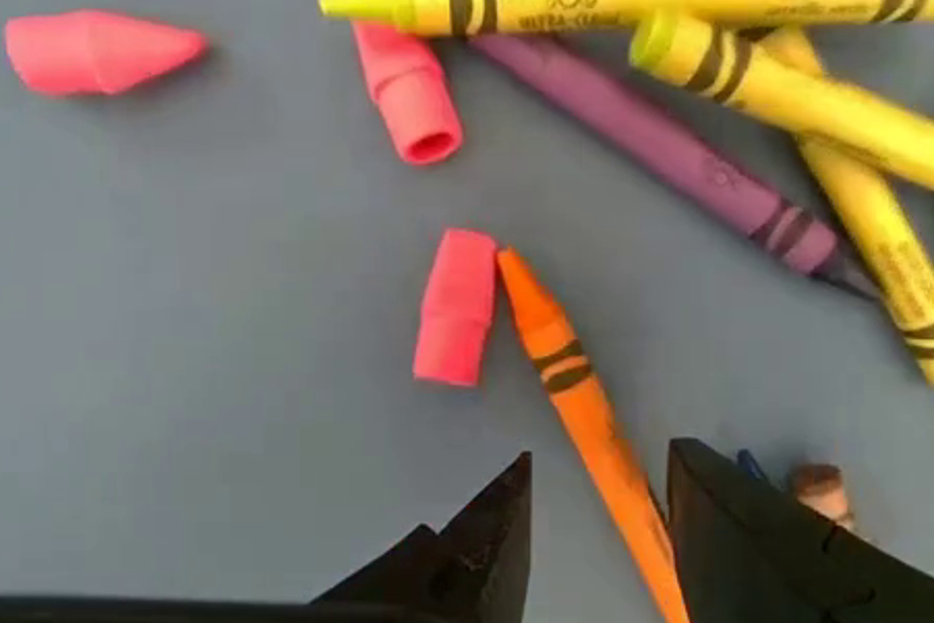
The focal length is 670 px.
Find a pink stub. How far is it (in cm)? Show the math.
Pixel: (456, 309)
Edge pixels: (443, 382), (473, 229)
Size in pixels = sqrt((473 - 443)**2 + (382 - 229)**2) = 156 px
Actual size ~ 2.5 cm
Distance = focal length * actual size / size in pixels = 670 * 2.5 / 156 = 10.7 cm
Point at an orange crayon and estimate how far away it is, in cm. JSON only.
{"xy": [589, 419], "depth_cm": 11.0}
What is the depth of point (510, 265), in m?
0.106
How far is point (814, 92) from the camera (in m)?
0.092
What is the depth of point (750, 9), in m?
0.092
